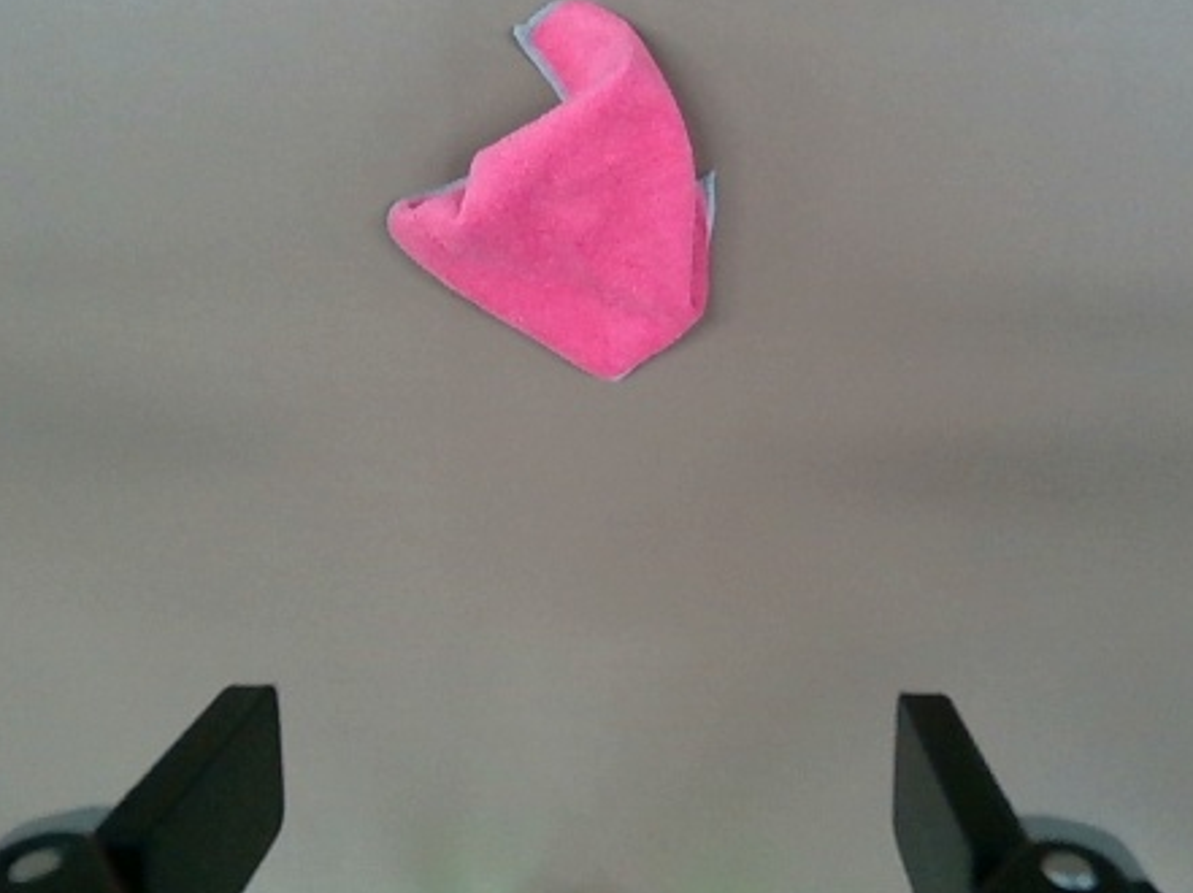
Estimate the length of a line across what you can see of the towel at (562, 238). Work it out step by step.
True size: about 15.2 cm
Endpoints: (505, 320), (666, 89)
Size in pixels = sqrt((666 - 505)^2 + (320 - 89)^2) = 282 px
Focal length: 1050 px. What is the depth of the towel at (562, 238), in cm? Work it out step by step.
Distance from the camera = focal length * true size / size in pixels = 1050 * 15.2 / 282 = 56.6 cm
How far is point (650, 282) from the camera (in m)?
0.554
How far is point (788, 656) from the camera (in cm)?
64.7
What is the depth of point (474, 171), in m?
0.526
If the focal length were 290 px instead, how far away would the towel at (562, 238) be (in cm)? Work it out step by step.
Distance from the camera = focal length * true size / size in pixels = 290 * 15.2 / 282 = 15.6 cm
